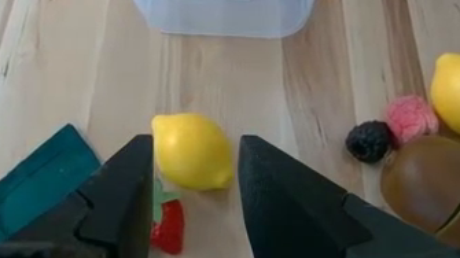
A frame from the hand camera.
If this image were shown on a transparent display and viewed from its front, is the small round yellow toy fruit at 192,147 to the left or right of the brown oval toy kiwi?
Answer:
left
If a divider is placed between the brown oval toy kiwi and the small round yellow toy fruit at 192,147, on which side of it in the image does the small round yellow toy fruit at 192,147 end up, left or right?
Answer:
left
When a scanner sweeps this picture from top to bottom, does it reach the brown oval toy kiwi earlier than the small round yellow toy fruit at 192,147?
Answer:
no
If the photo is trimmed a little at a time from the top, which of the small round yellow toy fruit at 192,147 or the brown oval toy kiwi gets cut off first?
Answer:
the small round yellow toy fruit
